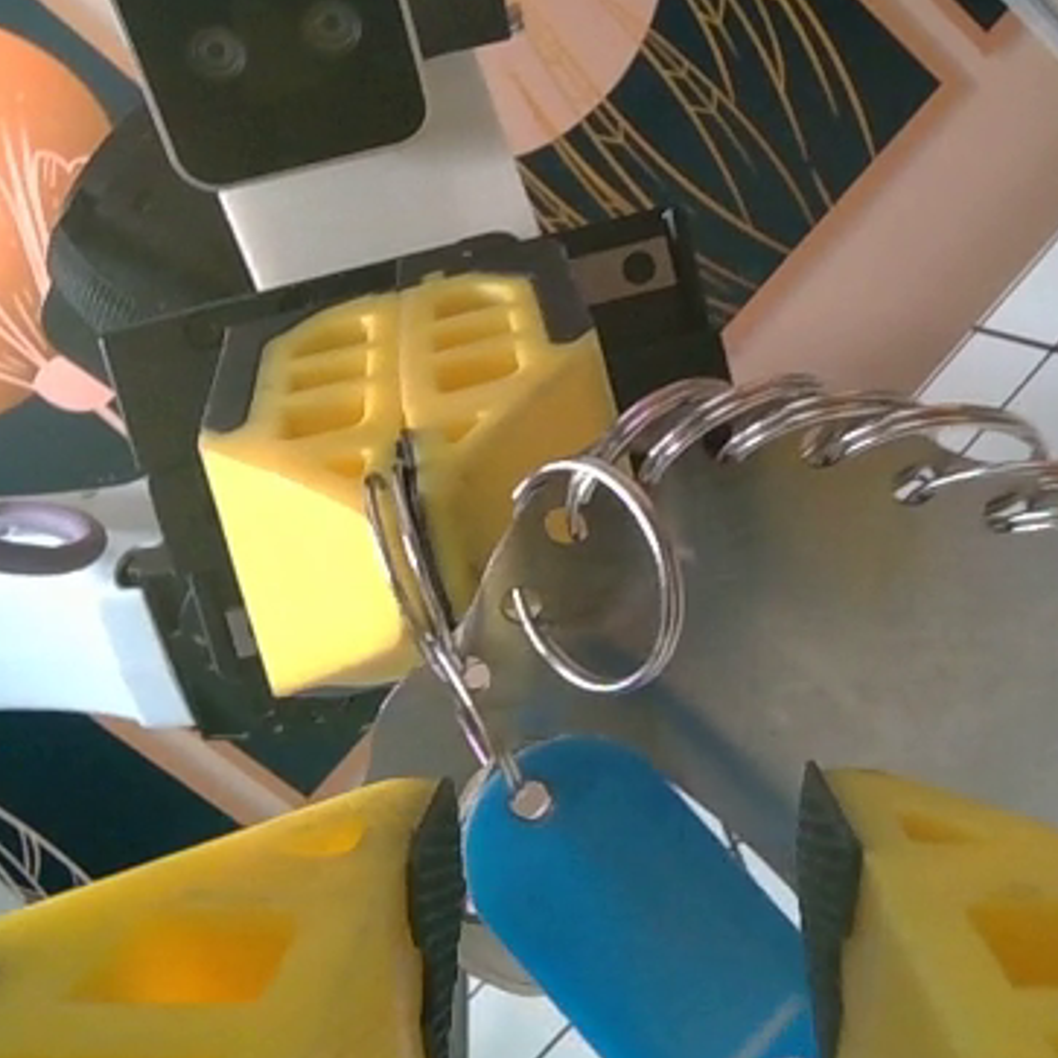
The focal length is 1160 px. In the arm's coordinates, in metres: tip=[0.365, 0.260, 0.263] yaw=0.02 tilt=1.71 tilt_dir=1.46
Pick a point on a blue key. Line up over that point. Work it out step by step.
Blue key: at (639, 948)
Going straight down, the gripper lands: below the image
Gap right in the image ≈ -0.017 m
Gap up in the image ≈ 0.014 m
Image right, in the arm's axes = (cos(yaw), sin(yaw)) = (cos(0.02), sin(0.02)) = (1.000, 0.020)
Image up, in the arm's axes = (-sin(yaw), cos(yaw)) = (-0.020, 1.000)
Move = gap right × image right + gap up × image up = -0.017 × (1.000, 0.020) + 0.014 × (-0.020, 1.000) = (-0.017, 0.014) m
New position = tip + move = (0.365, 0.260) + (-0.017, 0.014) = (0.348, 0.274) m
Distance to move = √((-0.017)² + 0.014²) = 0.022 m
Lined up before the move (within 0.02 m)? 0.022 ≥ 0.02, so no
